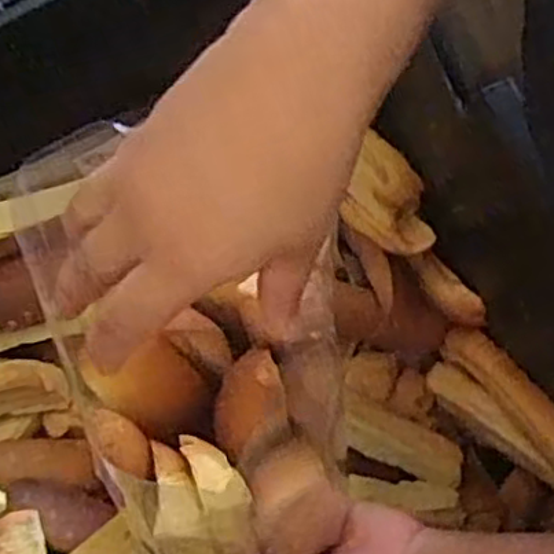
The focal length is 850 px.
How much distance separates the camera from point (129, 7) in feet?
1.525

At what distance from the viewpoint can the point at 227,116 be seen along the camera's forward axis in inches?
10.33

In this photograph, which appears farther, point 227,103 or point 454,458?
point 454,458

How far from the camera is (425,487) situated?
1.802 feet

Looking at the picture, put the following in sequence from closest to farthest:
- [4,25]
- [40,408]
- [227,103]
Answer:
[227,103] < [4,25] < [40,408]

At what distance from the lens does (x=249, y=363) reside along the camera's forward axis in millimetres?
352

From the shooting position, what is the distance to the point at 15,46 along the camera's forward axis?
17.92 inches

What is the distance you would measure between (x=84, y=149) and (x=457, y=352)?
0.926ft

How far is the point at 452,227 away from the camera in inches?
21.69

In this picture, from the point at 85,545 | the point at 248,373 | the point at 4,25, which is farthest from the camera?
the point at 85,545

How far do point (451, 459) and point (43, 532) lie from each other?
266mm

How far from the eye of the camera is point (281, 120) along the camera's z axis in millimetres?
263

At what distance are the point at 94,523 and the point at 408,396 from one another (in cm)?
23.6

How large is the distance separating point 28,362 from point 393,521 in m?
0.276

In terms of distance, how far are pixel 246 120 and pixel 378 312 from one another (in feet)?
1.096

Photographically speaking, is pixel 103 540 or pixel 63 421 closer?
pixel 103 540

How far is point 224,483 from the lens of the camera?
324 millimetres

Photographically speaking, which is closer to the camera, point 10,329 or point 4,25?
point 4,25

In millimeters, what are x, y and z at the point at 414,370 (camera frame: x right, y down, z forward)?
(101, 69, 613)

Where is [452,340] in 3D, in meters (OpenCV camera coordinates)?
(0.125, 0.045, 0.592)

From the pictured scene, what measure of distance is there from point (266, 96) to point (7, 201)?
32.1 cm

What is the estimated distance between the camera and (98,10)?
457 millimetres

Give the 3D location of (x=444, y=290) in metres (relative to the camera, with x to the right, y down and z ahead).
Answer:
(0.114, 0.010, 0.568)
